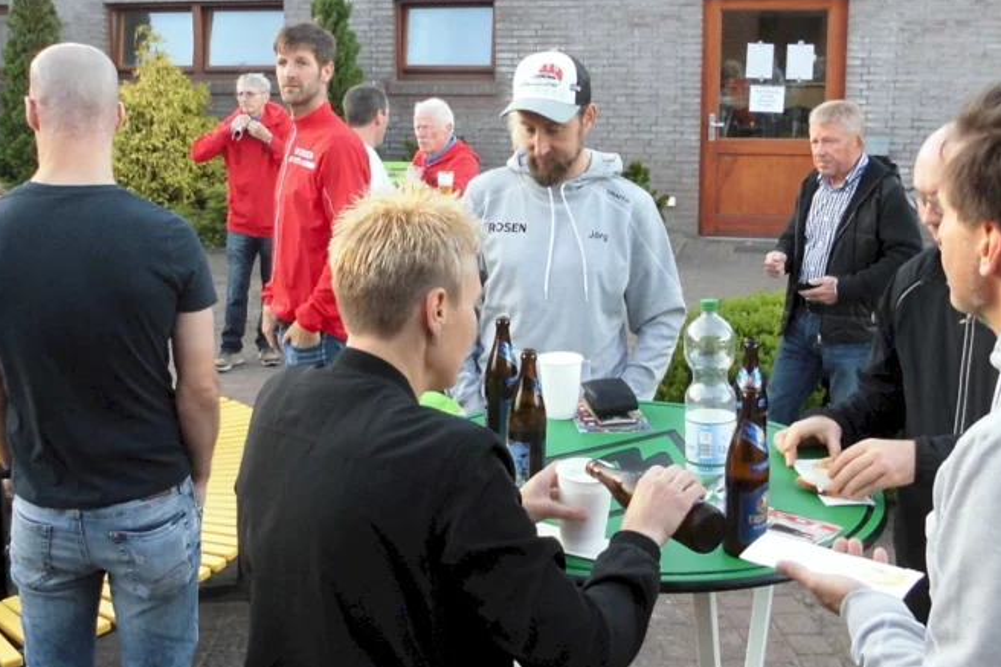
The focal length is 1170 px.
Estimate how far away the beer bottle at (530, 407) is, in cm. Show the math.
Edge pixels: (529, 349), (526, 482)
True span ≈ 23.6 cm
Span in pixels = sqrt((529 - 526)^2 + (482 - 349)^2) = 133 px
Distance from the camera = focal length * true span / span in pixels = 1170 * 23.6 / 133 = 207.6 cm
